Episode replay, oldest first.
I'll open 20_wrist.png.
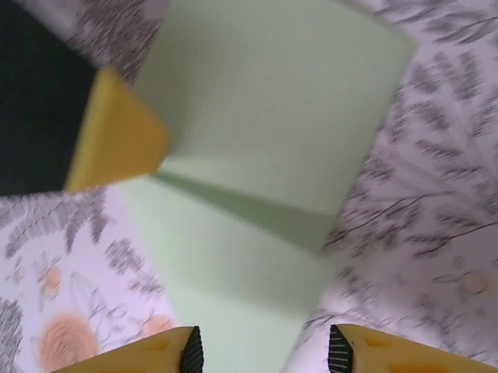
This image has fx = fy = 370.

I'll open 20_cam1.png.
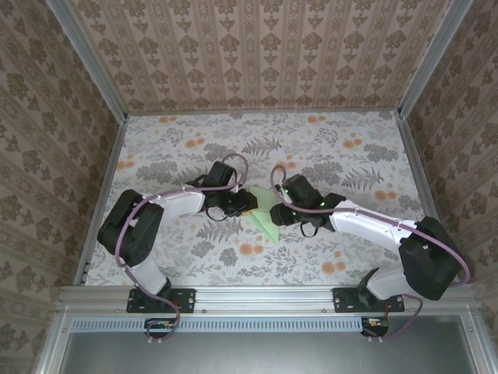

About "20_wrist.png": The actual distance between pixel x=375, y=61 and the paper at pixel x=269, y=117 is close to 5.5 cm.
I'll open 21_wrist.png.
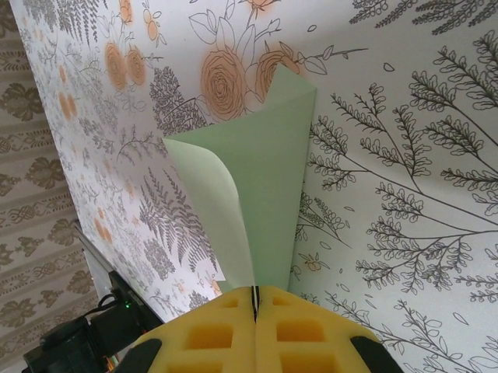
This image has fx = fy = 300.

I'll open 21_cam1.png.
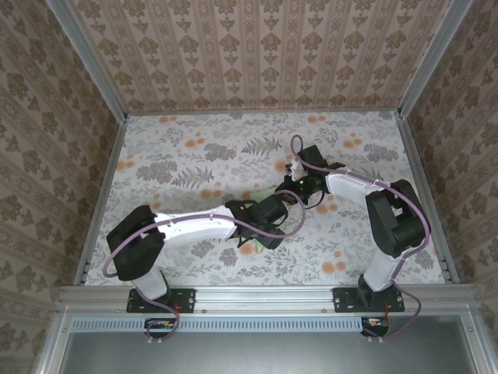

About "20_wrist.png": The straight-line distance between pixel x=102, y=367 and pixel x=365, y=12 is 17.3 cm.
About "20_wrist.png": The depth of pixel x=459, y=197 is 14.8 cm.
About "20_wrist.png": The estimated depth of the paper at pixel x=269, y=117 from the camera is 18.5 cm.
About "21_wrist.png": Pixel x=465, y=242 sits 10.6 cm from the camera.
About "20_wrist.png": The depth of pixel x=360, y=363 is 6.8 cm.
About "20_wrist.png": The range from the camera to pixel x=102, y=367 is 6.9 cm.
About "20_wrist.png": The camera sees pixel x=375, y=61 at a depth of 16.6 cm.
